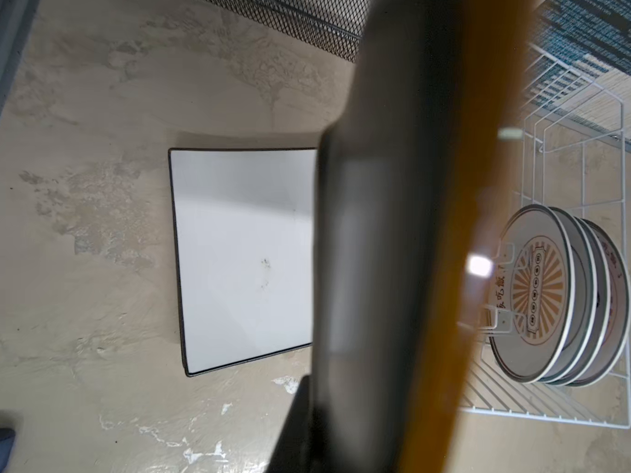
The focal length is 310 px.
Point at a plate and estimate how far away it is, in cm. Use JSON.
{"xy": [532, 283], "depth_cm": 38.1}
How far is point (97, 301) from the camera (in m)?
0.308
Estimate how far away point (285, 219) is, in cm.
37.6
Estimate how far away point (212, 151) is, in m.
0.348
